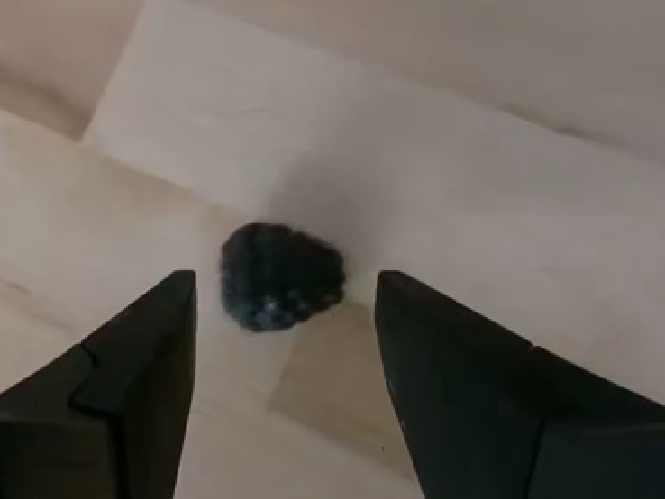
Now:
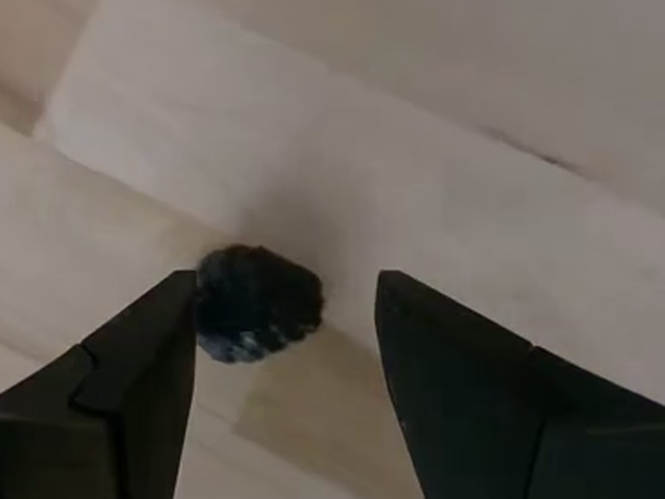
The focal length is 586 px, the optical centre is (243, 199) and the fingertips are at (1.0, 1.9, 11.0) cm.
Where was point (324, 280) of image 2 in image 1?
[345, 255]
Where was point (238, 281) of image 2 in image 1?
[261, 256]
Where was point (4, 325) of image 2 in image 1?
[56, 305]
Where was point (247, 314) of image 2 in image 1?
[270, 285]
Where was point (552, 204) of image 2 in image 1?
[579, 176]
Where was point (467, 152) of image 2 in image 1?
[489, 130]
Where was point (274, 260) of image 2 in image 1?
[296, 231]
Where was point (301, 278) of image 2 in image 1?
[322, 254]
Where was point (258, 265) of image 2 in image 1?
[280, 242]
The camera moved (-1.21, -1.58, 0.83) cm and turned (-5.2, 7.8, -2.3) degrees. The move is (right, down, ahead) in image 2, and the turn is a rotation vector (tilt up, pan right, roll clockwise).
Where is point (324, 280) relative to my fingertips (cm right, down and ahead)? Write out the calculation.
In image 1: (345, 255)
Lens distortion: small
Corrected for the turn = (345, 255) rotated by (5.2, -7.8, 2.3) degrees = (263, 204)
Disparity in y = 204 - 280 = -76 px
Pixels from centre = 204 - 199 = 5 px
Depth = (focal length * move down - pixels from centre * move ahead) / disparity = (586 * (-1.58) - 5 * 0.83) / (-76) = (-925.88 - 4.15) / (-76) = -930.03 / (-76) = 12.2 cm
Right of the camera = (x - centre x) * depth / focal length = (324 - 243) * 12.2 / 586 = 1.7 cm
Down from the camera = (y - centre y) * depth / focal length = (280 - 199) * 12.2 / 586 = 1.7 cm
Offset = (right, down, depth) - fingertips = (1.7, 1.7, 12.2) - (1.0, 1.9, 11.0) = (0.7, -0.2, 1.2) cm
Between the fingers? maybe
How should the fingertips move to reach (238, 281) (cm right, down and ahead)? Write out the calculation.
In image 1: (261, 256)
Lens distortion: small
Corrected for the turn = (261, 256) rotated by (5.2, -7.8, 2.3) degrees = (180, 202)
Disparity in y = 202 - 281 = -79 px
Pixels from centre = 202 - 199 = 3 px
Depth = (focal length * move down - pixels from centre * move ahead) / disparity = (586 * (-1.58) - 3 * 0.83) / (-79) = (-925.88 - 2.49) / (-79) = -928.37 / (-79) = 11.8 cm
Right of the camera = (x - centre x) * depth / focal length = (238 - 243) * 11.8 / 586 = -0.1 cm
Down from the camera = (y - centre y) * depth / focal length = (281 - 199) * 11.8 / 586 = 1.7 cm
Offset = (right, down, depth) - fingertips = (-0.1, 1.7, 11.8) - (1.0, 1.9, 11.0) = (-1.1, -0.2, 0.8) cm
Between the fingers? maybe
